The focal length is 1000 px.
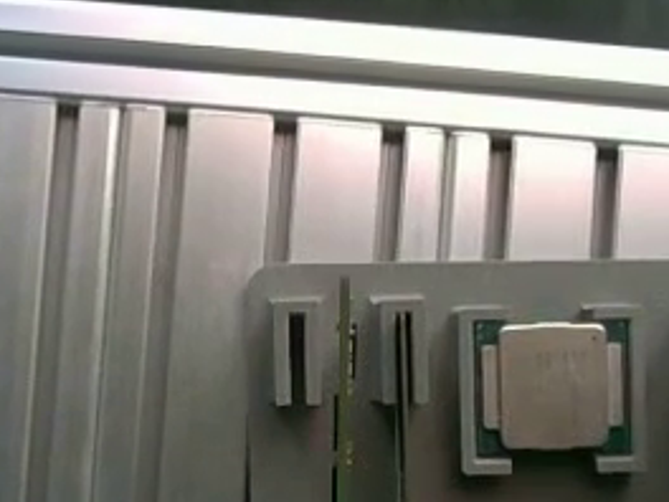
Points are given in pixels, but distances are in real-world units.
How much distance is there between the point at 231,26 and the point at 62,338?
0.13 meters

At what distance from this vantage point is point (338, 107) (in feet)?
1.22

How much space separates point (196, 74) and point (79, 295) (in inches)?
3.59

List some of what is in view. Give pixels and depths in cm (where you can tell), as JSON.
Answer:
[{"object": "processor chip", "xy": [558, 384], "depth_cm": 34.4}, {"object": "ram", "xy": [345, 482]}]

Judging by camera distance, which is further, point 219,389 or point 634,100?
point 634,100

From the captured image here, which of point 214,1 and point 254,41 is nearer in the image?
point 254,41

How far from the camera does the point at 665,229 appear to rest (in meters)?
0.38

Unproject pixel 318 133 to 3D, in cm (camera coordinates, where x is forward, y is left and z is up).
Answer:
(37.2, 0.6, 4.3)

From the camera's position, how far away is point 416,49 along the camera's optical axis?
37.7 cm

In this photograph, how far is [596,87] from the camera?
0.38 metres

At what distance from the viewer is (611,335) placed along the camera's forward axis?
351 millimetres

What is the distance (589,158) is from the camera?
14.88 inches

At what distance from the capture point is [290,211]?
369mm

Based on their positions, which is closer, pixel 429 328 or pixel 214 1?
pixel 429 328

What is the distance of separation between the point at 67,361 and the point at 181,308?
4.6 cm

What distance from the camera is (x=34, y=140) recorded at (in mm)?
365

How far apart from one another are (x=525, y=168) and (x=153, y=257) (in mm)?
141

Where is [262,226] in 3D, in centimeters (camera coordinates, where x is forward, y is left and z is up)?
(36.6, 2.7, 0.8)
